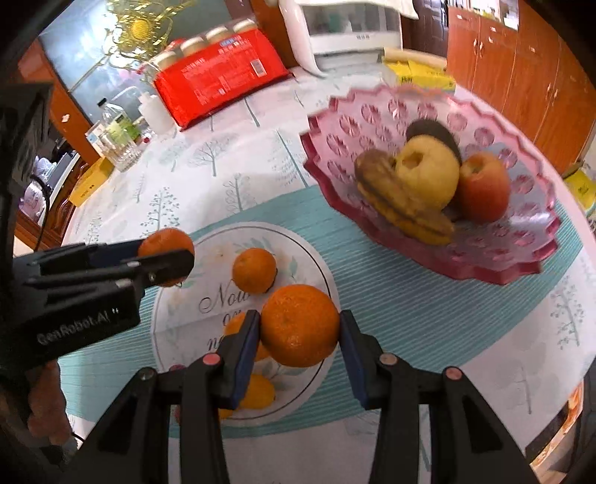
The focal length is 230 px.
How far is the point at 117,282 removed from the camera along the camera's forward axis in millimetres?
71

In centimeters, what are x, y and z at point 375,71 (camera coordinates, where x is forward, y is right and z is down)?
(39.5, 18.7, -45.0)

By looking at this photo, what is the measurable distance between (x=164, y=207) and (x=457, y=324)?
0.389 m

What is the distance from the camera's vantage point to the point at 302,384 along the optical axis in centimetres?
16.1

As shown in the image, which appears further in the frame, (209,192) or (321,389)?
(209,192)

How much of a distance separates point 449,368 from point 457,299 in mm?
129

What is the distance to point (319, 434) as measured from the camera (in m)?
0.139

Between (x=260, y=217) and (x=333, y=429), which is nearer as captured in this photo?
(x=333, y=429)

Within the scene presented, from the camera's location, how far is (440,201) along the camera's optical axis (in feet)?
0.530

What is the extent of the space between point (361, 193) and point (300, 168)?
0.121 meters

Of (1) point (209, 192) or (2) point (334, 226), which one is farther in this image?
(1) point (209, 192)

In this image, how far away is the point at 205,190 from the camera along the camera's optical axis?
0.946ft

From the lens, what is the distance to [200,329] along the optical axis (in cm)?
19.9

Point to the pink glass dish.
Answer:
(484, 268)

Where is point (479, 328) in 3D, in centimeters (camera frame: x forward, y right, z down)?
(14.6, 15.8, 6.4)

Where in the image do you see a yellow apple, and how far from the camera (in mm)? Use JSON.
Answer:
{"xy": [428, 171], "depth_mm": 155}

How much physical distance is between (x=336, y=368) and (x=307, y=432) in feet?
0.197

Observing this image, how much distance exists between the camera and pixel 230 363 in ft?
0.245

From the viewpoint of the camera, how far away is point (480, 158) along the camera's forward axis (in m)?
0.148
